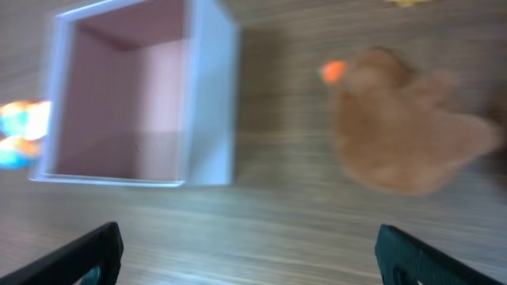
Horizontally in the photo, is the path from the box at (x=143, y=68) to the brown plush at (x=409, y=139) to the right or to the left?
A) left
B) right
B

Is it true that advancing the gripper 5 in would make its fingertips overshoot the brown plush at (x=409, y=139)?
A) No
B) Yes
B

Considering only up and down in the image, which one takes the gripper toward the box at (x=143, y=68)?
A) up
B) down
A

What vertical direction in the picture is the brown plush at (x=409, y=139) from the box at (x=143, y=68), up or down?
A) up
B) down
B

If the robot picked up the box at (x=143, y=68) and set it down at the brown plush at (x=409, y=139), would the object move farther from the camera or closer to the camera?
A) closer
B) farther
A

